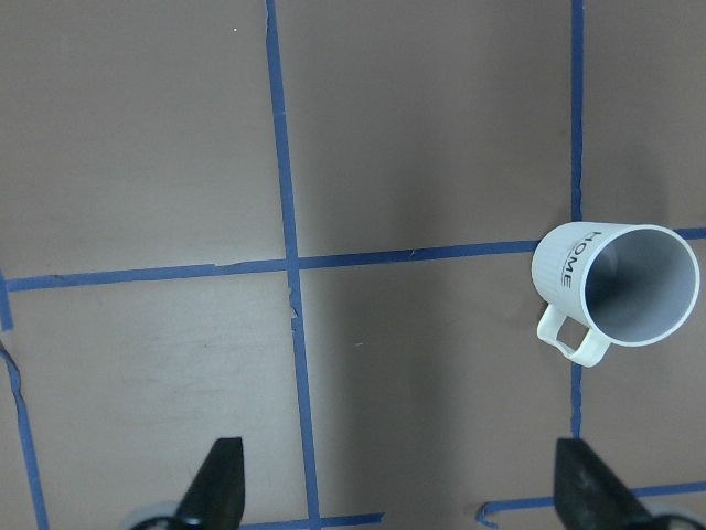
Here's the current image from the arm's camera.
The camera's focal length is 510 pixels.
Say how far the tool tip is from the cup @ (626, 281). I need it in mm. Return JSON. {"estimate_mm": 326}
